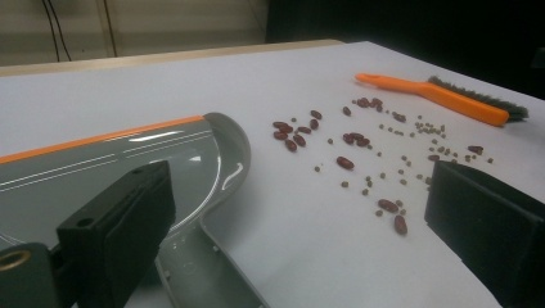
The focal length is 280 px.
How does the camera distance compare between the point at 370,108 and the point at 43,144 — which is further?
the point at 370,108

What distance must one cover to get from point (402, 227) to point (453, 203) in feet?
0.426

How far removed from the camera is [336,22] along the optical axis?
1226 mm

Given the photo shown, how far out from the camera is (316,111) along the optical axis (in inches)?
13.24

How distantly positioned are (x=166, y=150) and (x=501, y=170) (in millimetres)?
326

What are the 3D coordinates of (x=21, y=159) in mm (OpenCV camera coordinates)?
(-178, 4, 196)

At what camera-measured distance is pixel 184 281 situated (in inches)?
4.77

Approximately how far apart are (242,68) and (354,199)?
280 millimetres

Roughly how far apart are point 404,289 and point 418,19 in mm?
907

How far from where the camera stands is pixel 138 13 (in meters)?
1.284

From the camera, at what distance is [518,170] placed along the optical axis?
0.937ft

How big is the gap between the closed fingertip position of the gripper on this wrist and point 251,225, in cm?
8.6

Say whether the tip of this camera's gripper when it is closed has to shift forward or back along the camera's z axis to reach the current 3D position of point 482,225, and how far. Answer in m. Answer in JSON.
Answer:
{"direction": "back", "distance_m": 0.043}

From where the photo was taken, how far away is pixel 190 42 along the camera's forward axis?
150.1cm

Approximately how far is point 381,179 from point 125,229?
0.221 meters

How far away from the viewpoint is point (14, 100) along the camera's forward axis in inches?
10.61

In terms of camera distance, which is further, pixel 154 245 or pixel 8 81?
pixel 8 81

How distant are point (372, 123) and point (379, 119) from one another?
1.8 cm

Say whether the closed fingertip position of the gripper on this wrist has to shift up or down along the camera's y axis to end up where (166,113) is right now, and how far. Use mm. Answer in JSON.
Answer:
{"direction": "up", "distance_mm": 49}

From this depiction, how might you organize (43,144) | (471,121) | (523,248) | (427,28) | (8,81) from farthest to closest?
1. (427,28)
2. (471,121)
3. (8,81)
4. (43,144)
5. (523,248)

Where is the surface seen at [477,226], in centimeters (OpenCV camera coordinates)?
(5.3, 1.9, 7.2)

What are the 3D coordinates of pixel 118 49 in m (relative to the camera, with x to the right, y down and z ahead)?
(-0.728, -0.497, 1.311)

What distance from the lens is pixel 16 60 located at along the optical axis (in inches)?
41.73

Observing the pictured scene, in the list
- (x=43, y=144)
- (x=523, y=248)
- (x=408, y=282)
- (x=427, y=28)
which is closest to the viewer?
(x=523, y=248)

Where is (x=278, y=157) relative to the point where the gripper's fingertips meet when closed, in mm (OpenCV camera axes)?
(-5, -5, 138)

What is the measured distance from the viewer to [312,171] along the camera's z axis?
0.789ft

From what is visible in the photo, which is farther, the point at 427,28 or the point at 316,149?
the point at 427,28
